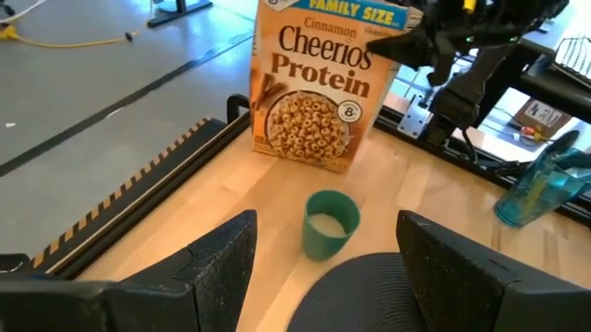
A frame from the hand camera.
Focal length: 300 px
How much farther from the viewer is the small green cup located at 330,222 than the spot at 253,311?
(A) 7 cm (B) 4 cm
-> (A)
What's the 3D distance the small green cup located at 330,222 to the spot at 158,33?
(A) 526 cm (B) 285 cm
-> (B)
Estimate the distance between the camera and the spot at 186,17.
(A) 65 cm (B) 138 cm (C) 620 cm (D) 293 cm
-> (D)
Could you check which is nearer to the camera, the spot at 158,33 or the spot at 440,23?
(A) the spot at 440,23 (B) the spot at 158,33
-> (A)
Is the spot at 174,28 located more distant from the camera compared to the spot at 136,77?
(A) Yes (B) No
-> (A)
